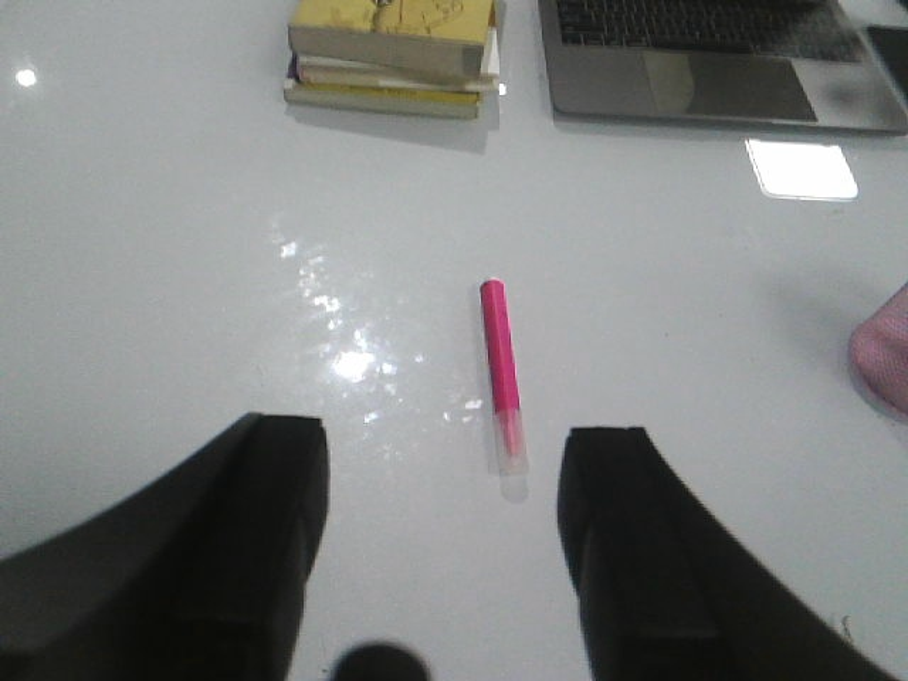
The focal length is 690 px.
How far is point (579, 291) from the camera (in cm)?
46.5
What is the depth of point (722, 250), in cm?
49.7
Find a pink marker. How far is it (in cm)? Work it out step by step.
Location: (505, 397)
Edge pixels: (490, 280), (514, 473)
Span in the image = √((514 − 490)² + (473 − 280)²) = 194 px
Real span ≈ 12.3 cm
Depth = focal length × real span ÷ span in the image = 690 × 12.3 ÷ 194 = 43.7 cm
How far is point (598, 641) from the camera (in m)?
0.085
